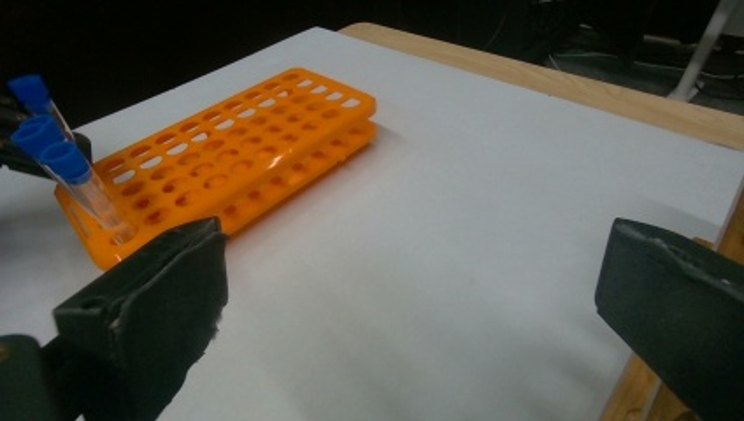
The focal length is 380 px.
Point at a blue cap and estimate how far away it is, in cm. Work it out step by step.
Location: (64, 156)
Opposite edges: (57, 175), (78, 151)
Size in pixels = √((78 − 57)² + (175 − 151)²) = 32 px
True size ≈ 1.7 cm
Depth = focal length × true size ÷ size in pixels = 380 × 1.7 ÷ 32 = 20.2 cm
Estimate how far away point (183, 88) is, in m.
0.507
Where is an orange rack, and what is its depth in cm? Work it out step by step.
Location: (225, 162)
Opposite edges: (81, 239), (370, 95)
Size in pixels = √((370 − 81)² + (239 − 95)²) = 323 px
True size ≈ 24.2 cm
Depth = focal length × true size ÷ size in pixels = 380 × 24.2 ÷ 323 = 28.5 cm
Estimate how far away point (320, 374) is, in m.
0.217
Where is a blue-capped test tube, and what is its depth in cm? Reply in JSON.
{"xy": [27, 86], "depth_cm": 21.1}
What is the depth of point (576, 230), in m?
0.270
